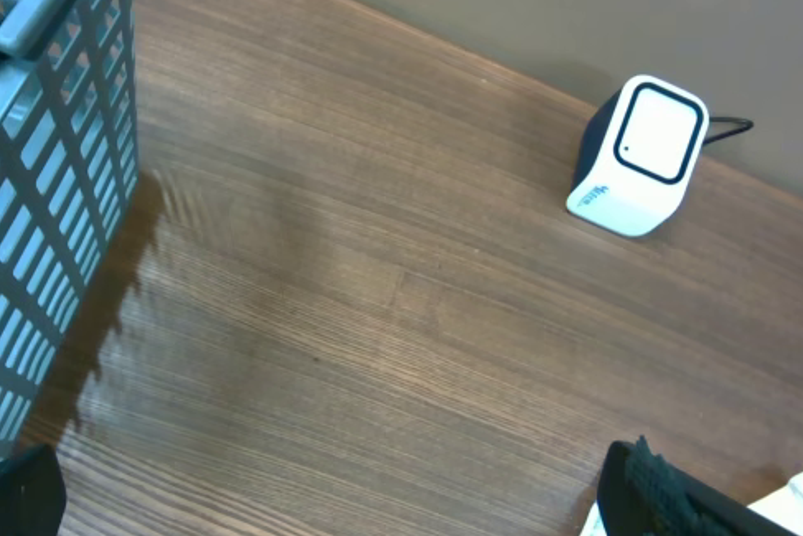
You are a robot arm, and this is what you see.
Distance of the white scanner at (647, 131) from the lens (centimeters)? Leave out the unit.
48.7

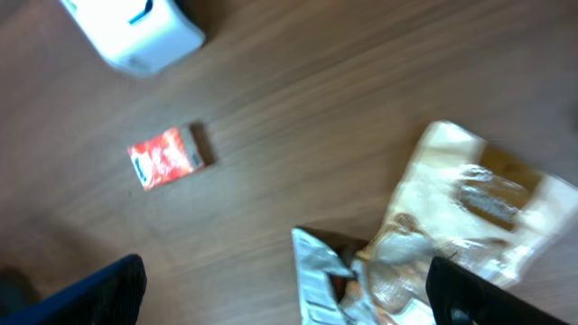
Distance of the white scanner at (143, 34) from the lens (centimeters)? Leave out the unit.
26.3

